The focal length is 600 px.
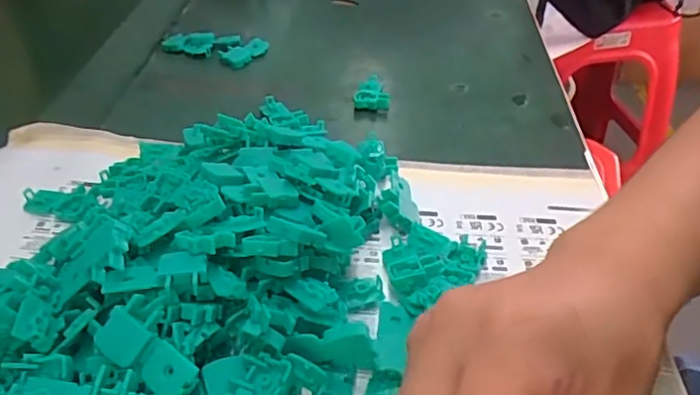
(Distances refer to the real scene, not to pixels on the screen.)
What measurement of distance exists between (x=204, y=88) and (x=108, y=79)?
0.08 m

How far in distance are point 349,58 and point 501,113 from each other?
0.15 m

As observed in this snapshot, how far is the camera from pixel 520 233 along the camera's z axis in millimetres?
349

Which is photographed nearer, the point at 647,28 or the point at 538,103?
the point at 538,103

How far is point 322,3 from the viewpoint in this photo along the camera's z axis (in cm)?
61.9

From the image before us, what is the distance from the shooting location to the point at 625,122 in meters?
1.64

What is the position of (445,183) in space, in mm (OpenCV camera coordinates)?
(62, -9, 387)

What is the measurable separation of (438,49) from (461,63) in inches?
1.20

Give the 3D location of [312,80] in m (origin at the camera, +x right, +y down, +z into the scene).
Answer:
(-0.030, -0.095, 0.491)

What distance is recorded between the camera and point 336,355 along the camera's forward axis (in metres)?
0.26

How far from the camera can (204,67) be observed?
0.50m

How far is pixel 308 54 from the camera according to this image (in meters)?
0.53

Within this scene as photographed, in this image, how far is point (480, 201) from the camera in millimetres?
369

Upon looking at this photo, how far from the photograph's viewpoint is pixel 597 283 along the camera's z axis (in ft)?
0.69

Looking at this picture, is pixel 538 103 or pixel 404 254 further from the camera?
pixel 538 103

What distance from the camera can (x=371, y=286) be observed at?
304 mm

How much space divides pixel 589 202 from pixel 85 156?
0.33m

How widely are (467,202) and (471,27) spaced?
0.26m

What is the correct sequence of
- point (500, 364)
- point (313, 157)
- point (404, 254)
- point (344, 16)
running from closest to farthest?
point (500, 364) < point (404, 254) < point (313, 157) < point (344, 16)

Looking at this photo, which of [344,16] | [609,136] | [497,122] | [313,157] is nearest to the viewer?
[313,157]

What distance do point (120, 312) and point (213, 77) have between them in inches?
11.21

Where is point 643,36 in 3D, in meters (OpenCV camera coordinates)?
(0.573, -0.314, 1.172)

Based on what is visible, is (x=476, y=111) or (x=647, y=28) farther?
(x=647, y=28)
